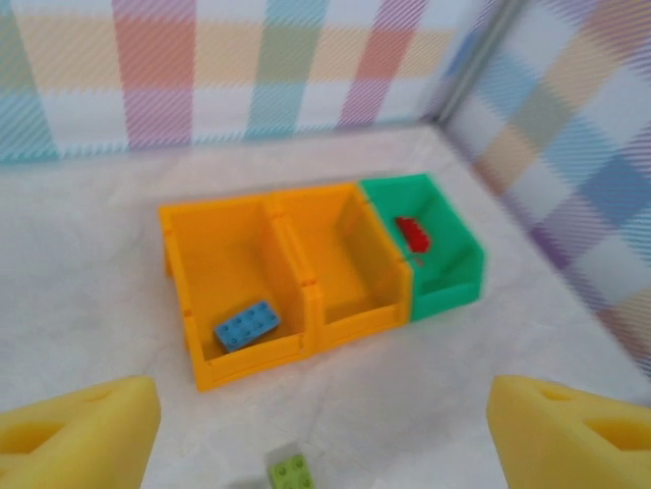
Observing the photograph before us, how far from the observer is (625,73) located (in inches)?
22.45

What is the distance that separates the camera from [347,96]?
681mm

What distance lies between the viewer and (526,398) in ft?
0.253

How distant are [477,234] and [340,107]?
317 millimetres

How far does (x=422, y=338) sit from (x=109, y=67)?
19.49 inches

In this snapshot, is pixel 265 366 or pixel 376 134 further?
pixel 376 134

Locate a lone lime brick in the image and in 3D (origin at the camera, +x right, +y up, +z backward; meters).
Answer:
(292, 471), at (-0.024, -0.198, -0.349)

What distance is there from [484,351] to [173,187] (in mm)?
454

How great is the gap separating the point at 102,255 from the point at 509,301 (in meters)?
0.535

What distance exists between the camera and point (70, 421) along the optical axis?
6.8 centimetres

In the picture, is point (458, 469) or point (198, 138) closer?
point (458, 469)

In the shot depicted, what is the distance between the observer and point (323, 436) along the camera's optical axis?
392 millimetres

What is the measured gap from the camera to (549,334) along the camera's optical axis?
558 mm

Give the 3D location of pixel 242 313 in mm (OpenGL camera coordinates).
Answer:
(-81, -71, -421)

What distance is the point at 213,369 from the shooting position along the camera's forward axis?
360 mm

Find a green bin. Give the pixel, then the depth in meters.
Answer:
(448, 290), 0.491 meters

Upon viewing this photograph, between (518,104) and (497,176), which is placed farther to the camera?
(497,176)

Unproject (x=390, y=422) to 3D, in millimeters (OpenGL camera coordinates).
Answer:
(74, -186, -419)

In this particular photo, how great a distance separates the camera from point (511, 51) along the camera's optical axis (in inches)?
27.61
